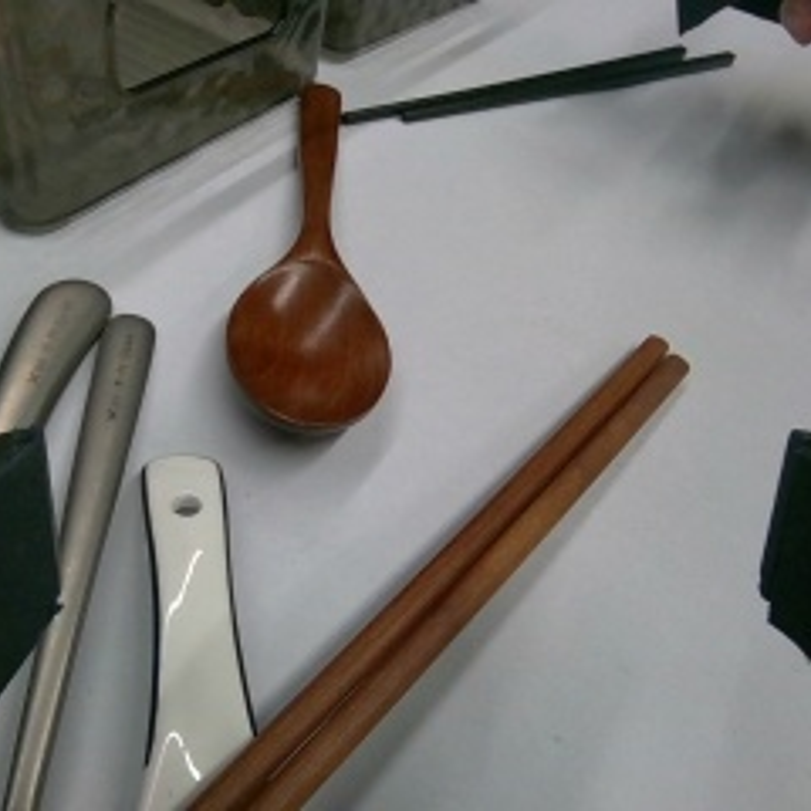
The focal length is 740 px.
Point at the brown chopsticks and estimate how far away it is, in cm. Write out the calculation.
Pixel: (457, 576)
Opposite edges: (423, 572), (471, 619)
Span in the image = √((471 − 423)² + (619 − 572)²) = 67 px
Actual span ≈ 1.4 cm
Distance = focal length × actual span / span in the image = 740 × 1.4 / 67 = 15.5 cm
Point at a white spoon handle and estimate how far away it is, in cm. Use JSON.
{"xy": [190, 623], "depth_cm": 14.0}
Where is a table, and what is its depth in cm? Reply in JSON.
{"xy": [680, 255], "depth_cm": 27.1}
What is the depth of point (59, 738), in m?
0.13
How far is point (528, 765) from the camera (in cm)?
14.0
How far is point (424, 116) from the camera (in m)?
0.30
